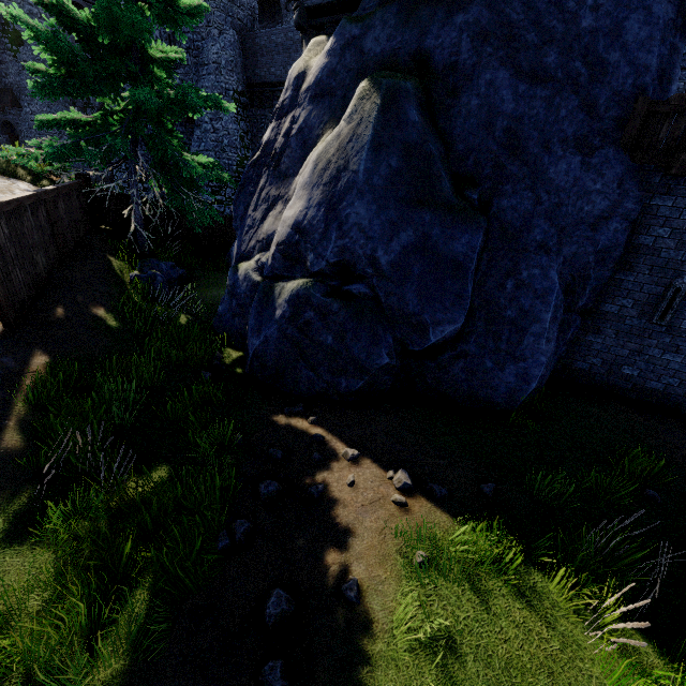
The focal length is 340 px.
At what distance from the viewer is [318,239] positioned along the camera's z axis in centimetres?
666

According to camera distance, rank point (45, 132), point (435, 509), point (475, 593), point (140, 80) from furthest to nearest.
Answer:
point (45, 132)
point (140, 80)
point (435, 509)
point (475, 593)

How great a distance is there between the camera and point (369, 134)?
6426 millimetres

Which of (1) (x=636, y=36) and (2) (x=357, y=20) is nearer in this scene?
(1) (x=636, y=36)

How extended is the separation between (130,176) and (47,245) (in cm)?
390

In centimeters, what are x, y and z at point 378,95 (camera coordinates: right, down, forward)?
(68, -467, 648)

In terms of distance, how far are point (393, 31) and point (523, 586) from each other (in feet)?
34.0

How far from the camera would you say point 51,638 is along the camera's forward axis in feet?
10.3

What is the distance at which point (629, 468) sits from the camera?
19.6ft

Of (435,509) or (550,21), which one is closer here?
(435,509)

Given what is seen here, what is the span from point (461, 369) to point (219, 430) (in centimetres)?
484

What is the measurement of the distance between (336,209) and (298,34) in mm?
19312

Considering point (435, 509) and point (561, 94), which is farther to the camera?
point (561, 94)

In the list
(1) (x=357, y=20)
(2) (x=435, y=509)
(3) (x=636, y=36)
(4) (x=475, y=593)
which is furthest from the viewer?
(1) (x=357, y=20)

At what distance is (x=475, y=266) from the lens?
6719 mm

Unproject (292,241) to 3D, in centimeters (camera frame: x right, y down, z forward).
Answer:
(-106, -211, 714)

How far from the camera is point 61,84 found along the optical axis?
8.00 m

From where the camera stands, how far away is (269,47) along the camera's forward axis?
20547mm

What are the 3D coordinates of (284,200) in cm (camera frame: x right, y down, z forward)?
(-143, -348, 841)

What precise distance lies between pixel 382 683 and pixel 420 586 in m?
0.98

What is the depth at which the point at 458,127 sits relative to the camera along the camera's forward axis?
695 cm

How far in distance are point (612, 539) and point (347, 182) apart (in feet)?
22.9

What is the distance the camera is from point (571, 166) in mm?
6598
